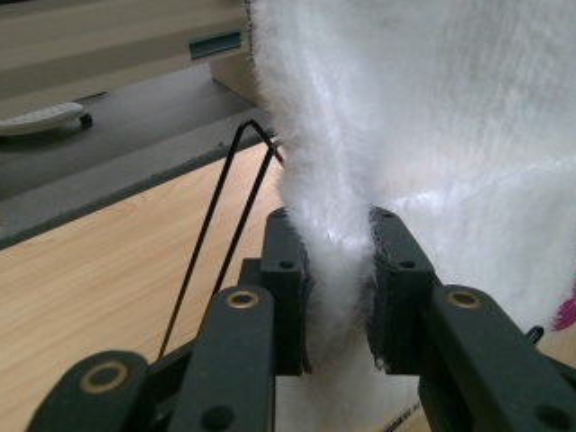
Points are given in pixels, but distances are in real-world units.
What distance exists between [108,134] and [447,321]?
1.819m

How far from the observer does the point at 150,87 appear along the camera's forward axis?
1.989 m

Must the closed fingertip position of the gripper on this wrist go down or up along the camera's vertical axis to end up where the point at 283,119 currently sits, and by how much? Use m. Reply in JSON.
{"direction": "up", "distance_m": 0.028}

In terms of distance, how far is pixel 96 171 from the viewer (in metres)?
1.462

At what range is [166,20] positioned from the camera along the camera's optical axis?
1.280 metres

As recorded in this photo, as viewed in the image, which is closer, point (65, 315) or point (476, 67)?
point (476, 67)

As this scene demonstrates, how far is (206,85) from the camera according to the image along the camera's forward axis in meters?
2.005

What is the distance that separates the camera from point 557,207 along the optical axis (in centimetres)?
14.9

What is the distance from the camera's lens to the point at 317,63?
0.267 ft

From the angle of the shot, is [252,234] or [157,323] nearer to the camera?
[157,323]

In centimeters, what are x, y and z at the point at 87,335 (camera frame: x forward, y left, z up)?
(30.9, 15.9, -9.5)

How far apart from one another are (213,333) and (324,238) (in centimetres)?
3.7

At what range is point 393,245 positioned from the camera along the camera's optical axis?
83 mm

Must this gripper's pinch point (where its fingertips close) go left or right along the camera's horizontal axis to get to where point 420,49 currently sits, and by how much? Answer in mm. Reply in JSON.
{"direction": "right", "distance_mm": 21}

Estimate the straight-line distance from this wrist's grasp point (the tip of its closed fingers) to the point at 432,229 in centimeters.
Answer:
3.4

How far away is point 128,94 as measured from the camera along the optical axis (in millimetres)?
1933

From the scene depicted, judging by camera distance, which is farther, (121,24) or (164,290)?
(121,24)

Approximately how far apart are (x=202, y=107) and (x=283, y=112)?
1.855 meters

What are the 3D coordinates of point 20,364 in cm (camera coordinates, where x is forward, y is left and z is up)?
(29.1, 20.0, -11.1)

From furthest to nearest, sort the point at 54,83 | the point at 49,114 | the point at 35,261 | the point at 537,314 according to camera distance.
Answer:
the point at 49,114, the point at 54,83, the point at 35,261, the point at 537,314

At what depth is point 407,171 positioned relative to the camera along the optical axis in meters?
0.103

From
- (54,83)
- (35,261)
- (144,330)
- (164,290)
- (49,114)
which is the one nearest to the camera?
(144,330)

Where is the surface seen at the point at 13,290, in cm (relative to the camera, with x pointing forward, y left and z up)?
(34.2, 24.1, -6.6)

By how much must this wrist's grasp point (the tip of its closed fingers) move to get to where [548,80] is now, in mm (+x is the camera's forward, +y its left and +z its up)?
(1, -67, 48)

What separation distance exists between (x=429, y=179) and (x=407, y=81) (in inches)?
1.16

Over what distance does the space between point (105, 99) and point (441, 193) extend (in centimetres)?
208.3

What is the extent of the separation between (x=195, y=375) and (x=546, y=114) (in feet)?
0.417
